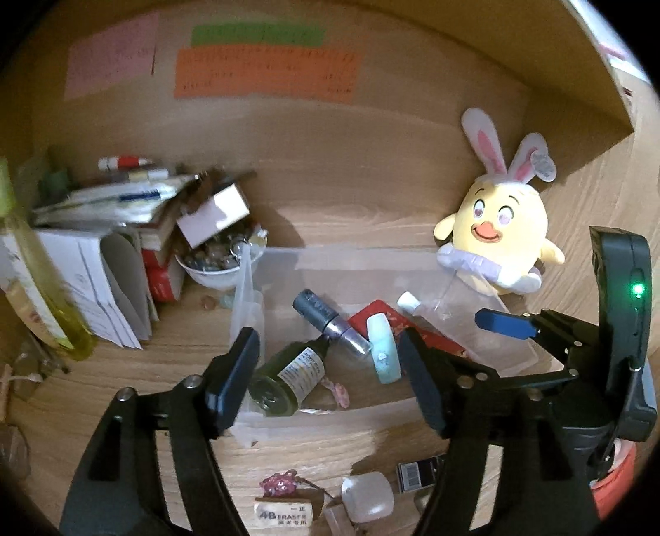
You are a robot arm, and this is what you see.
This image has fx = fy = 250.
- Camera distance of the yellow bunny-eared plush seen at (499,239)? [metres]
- 0.277 metres
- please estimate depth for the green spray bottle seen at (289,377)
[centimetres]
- 15.8 centimetres
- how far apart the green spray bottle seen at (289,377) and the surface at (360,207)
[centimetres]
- 25.9 centimetres
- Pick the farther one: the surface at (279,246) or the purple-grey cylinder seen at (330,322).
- The surface at (279,246)
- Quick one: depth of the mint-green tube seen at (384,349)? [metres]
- 0.227 metres
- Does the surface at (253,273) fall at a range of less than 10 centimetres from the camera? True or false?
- False
